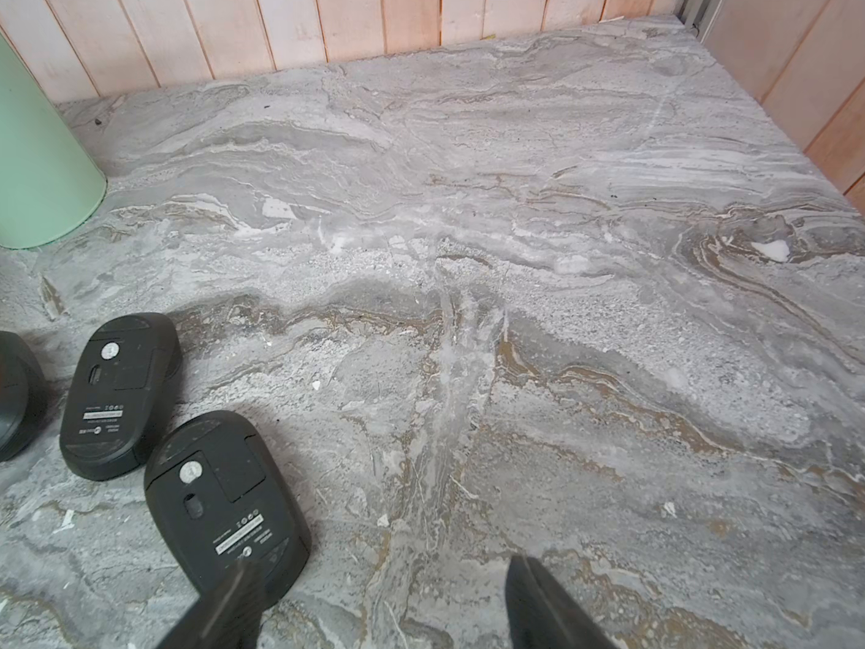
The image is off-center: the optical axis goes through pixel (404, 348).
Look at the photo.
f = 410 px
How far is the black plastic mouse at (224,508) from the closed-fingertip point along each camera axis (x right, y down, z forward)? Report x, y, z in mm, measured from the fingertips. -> -79, 24, 104
